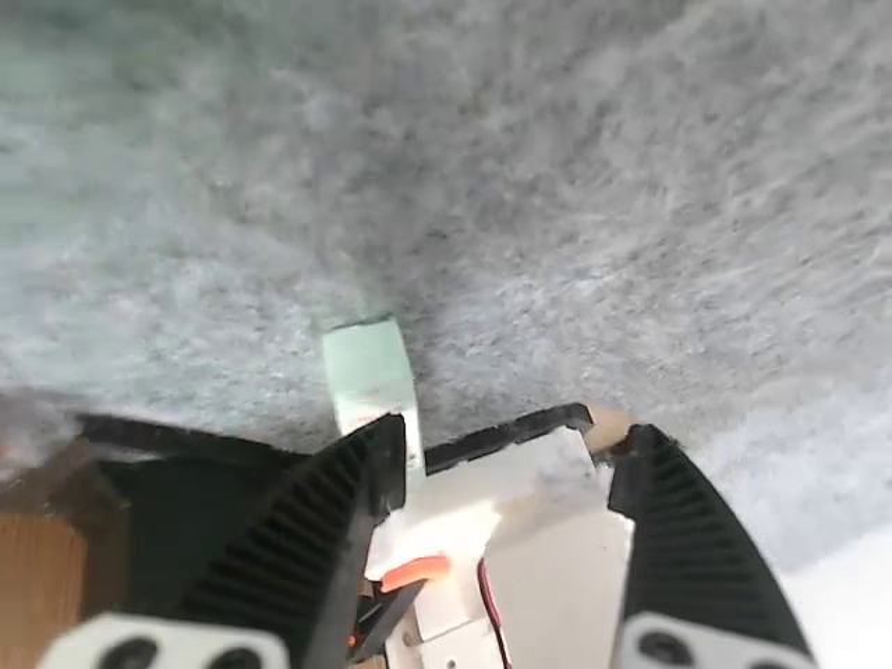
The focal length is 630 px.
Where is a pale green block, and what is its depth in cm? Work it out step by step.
Pixel: (370, 377)
Opposite edges: (333, 407), (414, 394)
Size in pixels = sqrt((414 - 333)^2 + (407 - 394)^2) = 82 px
Actual size: about 1.7 cm
Depth = focal length * actual size / size in pixels = 630 * 1.7 / 82 = 13.1 cm
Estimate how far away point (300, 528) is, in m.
0.097
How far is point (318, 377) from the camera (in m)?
0.136
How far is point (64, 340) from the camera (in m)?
0.108
